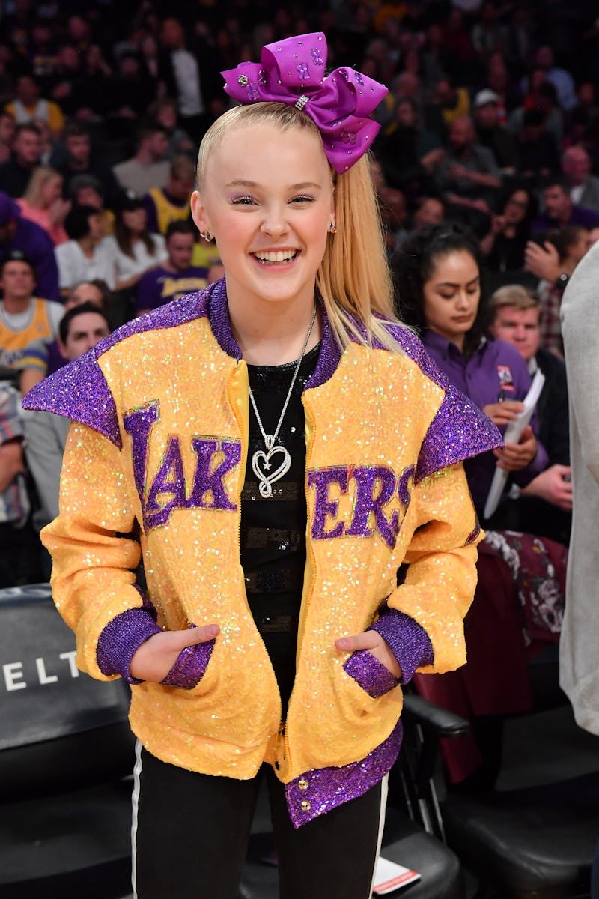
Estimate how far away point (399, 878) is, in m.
2.02
